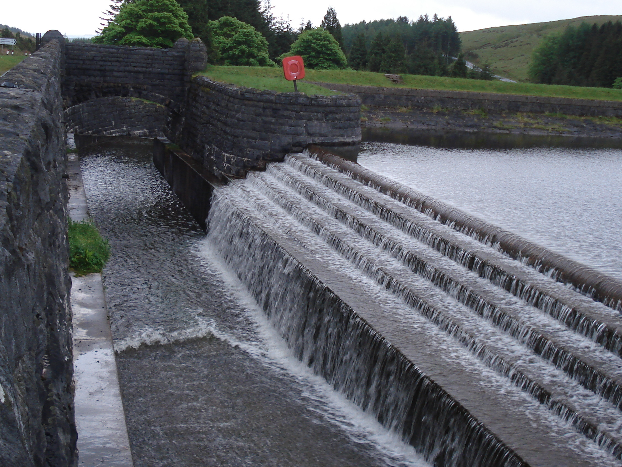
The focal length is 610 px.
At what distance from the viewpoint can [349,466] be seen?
570 centimetres

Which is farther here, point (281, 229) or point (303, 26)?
point (303, 26)

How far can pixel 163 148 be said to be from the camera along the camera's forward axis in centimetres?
1985

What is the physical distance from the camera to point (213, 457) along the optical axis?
19.0 ft

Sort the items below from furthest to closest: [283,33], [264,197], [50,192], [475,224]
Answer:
[283,33], [264,197], [475,224], [50,192]

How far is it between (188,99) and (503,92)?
1569 centimetres

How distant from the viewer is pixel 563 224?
9.85m

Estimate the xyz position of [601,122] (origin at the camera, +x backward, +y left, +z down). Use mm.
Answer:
(-26790, -12566, -4823)

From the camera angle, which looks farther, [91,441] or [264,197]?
[264,197]

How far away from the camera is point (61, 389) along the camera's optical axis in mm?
2891

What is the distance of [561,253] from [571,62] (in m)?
69.4

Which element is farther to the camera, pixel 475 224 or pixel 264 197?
pixel 264 197

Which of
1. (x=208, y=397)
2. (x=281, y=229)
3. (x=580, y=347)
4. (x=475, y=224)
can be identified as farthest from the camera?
(x=281, y=229)

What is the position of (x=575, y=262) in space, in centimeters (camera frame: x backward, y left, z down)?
(-677, -288, 32)

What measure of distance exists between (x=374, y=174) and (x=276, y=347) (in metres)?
4.30

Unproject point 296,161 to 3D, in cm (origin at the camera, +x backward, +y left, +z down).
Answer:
(-1350, 32, -160)

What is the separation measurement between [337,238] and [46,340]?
21.0 feet

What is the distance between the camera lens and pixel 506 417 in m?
4.87

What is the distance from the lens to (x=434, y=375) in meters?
5.43

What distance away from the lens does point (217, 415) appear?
256 inches

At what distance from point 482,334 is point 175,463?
318 cm

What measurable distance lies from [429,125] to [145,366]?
2031cm

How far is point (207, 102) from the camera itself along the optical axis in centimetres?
1734
